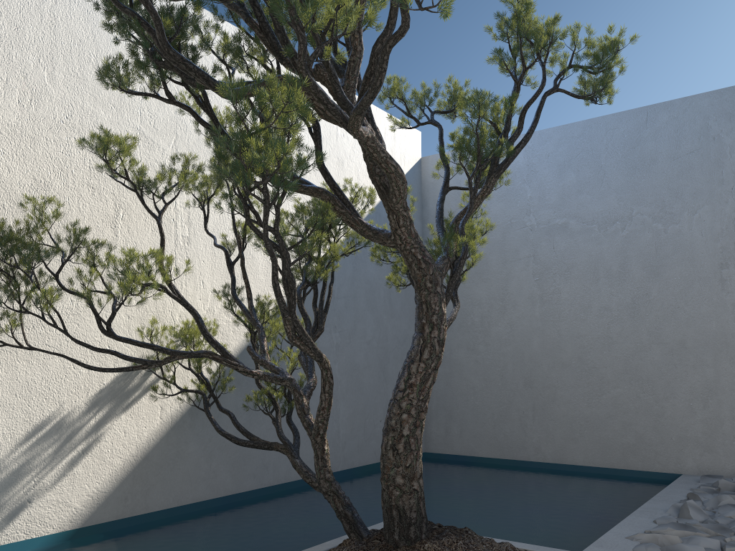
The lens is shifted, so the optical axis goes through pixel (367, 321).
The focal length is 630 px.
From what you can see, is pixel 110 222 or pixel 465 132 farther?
pixel 110 222

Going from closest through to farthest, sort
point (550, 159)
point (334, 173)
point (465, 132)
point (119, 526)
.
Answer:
point (465, 132) < point (119, 526) < point (334, 173) < point (550, 159)

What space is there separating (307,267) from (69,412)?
1370 mm

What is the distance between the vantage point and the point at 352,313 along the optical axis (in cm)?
501

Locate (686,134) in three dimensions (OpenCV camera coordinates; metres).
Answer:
(2.34, -1.37, 4.66)

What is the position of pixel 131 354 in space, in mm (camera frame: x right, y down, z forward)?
(-1265, 178, 3405)

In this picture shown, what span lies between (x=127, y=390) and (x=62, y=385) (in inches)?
14.2

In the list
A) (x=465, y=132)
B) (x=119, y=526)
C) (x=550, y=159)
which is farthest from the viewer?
(x=550, y=159)

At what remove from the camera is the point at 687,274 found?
4.60m

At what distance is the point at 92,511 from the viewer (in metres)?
3.19

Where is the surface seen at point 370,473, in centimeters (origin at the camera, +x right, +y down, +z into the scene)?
(3, 119, 494)

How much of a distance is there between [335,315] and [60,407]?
2.20m

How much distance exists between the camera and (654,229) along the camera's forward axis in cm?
475

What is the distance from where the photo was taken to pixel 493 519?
3.45m

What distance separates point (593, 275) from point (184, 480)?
11.1 feet

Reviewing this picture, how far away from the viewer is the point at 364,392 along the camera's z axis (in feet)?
16.7

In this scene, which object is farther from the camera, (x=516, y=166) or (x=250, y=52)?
(x=516, y=166)

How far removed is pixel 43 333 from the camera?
3.03m

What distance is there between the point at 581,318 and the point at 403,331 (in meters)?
1.49

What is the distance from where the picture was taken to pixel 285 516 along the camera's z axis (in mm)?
3540

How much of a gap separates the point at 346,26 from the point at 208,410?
2039mm

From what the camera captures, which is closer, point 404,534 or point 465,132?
point 404,534

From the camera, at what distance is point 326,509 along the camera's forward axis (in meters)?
3.71
